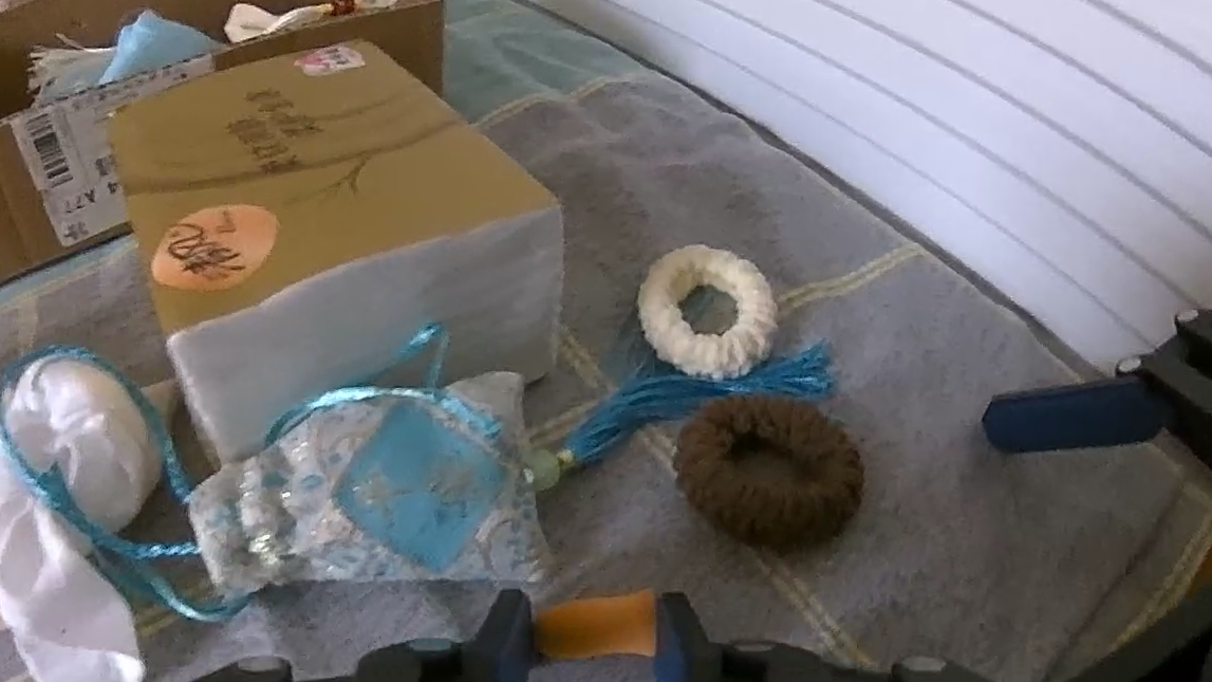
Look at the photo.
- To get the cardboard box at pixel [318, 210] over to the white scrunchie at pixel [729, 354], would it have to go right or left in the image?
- Right
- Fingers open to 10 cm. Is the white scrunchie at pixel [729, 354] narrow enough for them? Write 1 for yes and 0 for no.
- 1
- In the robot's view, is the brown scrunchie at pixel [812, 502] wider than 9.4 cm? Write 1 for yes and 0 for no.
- 0
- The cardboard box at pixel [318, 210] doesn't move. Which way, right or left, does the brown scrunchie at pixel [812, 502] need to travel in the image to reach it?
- Left
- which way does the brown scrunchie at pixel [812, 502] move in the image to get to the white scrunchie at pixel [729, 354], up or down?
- Up
